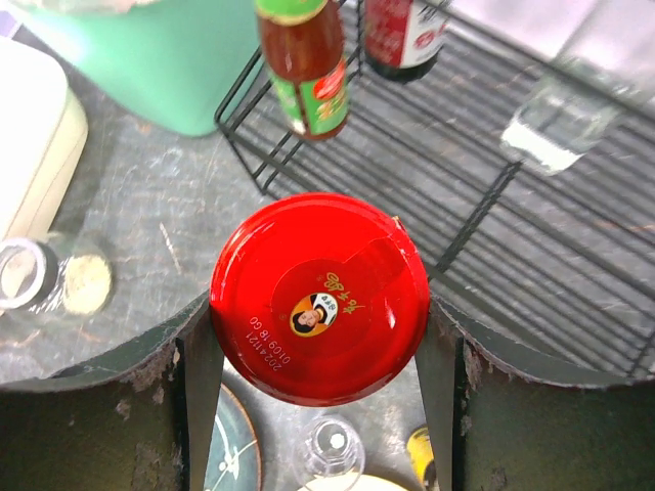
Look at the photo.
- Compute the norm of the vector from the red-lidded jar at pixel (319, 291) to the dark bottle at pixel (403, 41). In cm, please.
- approximately 24.1 cm
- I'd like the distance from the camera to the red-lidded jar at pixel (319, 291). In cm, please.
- approximately 11.6 cm
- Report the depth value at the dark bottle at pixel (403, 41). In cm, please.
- approximately 28.6 cm
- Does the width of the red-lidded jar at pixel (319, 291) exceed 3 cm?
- yep
